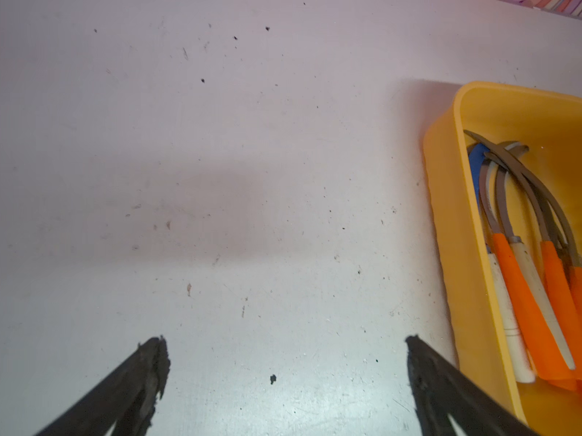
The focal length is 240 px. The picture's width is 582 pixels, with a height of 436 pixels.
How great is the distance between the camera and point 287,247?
26.4 centimetres

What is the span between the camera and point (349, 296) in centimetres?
26.9

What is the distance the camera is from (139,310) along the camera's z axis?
0.22 m

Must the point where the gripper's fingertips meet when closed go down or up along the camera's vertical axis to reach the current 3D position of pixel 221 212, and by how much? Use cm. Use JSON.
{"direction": "up", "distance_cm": 5.4}

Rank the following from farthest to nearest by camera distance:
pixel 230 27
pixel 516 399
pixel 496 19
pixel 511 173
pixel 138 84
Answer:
pixel 496 19, pixel 511 173, pixel 230 27, pixel 138 84, pixel 516 399

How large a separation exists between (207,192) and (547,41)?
0.66m

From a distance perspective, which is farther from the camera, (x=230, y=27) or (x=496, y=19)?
(x=496, y=19)

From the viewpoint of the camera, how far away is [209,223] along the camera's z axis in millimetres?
250

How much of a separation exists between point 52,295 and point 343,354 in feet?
0.90

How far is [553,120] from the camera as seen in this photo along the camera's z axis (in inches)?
13.71

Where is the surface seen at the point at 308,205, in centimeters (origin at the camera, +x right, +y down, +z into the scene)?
(2.0, -1.4, 28.1)

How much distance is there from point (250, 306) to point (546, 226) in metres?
0.40

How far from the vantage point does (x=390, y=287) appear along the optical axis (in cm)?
28.2

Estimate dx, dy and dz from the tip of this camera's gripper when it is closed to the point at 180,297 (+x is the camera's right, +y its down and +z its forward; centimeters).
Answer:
(-10.1, 2.1, 13.3)

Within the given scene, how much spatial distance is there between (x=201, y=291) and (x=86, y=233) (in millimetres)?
119

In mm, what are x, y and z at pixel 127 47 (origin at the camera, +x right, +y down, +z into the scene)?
(-189, -186, 272)

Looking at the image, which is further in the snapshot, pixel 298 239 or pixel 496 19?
pixel 496 19

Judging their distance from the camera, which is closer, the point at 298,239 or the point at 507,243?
the point at 298,239

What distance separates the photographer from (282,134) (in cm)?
29.3

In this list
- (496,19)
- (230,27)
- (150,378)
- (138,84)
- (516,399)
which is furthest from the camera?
(496,19)

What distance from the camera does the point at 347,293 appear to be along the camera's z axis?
0.27m

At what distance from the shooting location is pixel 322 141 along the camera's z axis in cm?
30.3

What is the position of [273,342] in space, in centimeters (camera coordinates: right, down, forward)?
(-1.8, 11.4, 24.0)

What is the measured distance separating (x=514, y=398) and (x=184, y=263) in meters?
0.30

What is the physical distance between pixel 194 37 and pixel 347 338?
374 millimetres

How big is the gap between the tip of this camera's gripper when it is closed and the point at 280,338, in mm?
160

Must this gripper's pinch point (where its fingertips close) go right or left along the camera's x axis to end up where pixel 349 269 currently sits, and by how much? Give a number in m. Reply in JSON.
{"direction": "right", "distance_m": 0.068}
